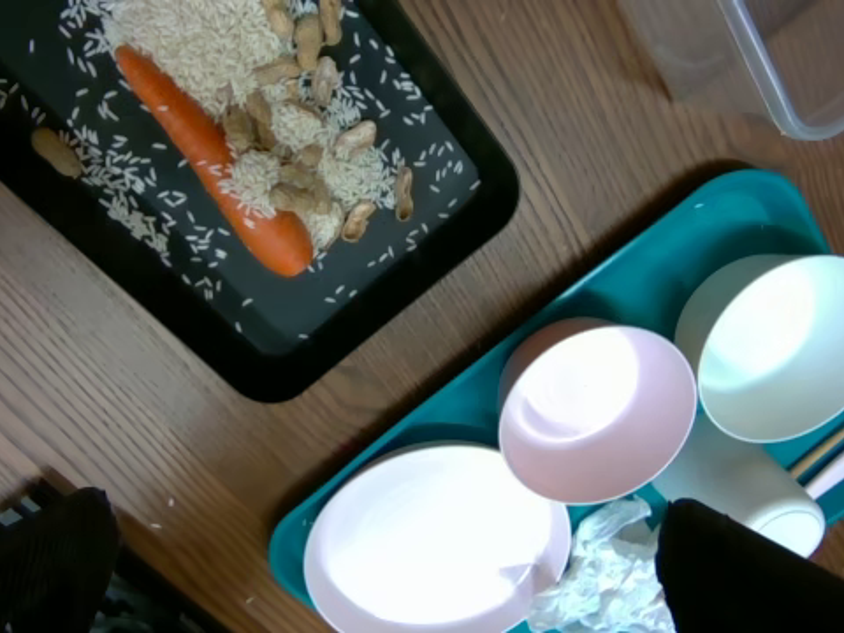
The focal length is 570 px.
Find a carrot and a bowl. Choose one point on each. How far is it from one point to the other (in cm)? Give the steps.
Carrot: pixel (275, 238), depth ≈ 29.1 cm
Bowl: pixel (783, 327), depth ≈ 37.0 cm
Offset in the image plane ≈ 31.9 cm
Depth offset = 37.0 − 29.1 = 7.9 cm
Distance = √(offset in the image plane² + depth offset²) = √(31.9² + 7.9²) = 32.9 cm
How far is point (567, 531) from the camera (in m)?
0.40
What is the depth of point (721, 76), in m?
0.32
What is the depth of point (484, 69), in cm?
30.1
